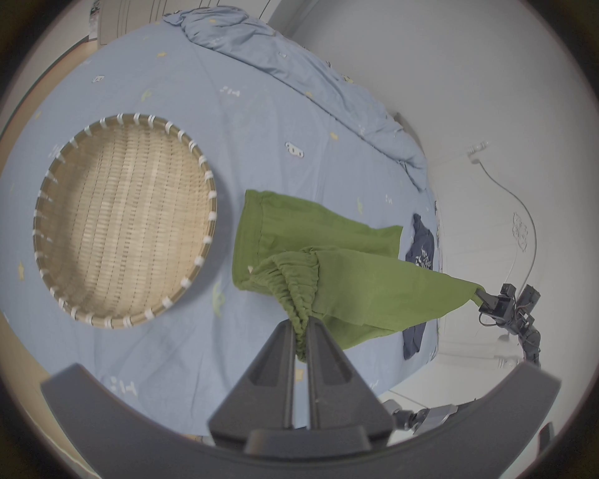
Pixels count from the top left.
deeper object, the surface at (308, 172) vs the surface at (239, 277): surface at (308, 172)
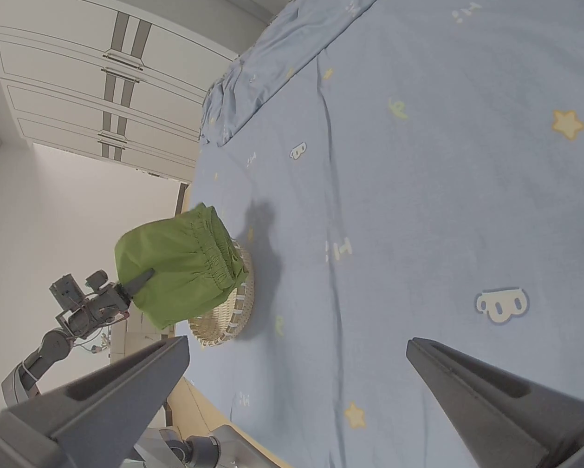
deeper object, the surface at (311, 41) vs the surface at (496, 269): surface at (311, 41)
